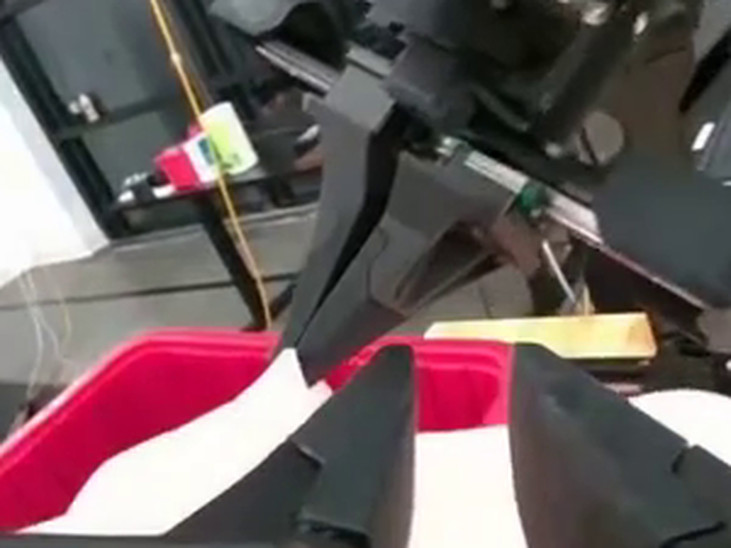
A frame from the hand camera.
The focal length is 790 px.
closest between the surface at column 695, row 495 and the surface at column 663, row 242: The surface at column 695, row 495.
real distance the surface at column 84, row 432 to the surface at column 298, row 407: 22.7 inches.
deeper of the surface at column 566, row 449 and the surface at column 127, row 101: The surface at column 127, row 101.
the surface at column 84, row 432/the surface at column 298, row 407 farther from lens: The surface at column 84, row 432.
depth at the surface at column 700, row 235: 6.8 inches.
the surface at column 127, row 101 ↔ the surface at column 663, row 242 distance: 222.3 inches.
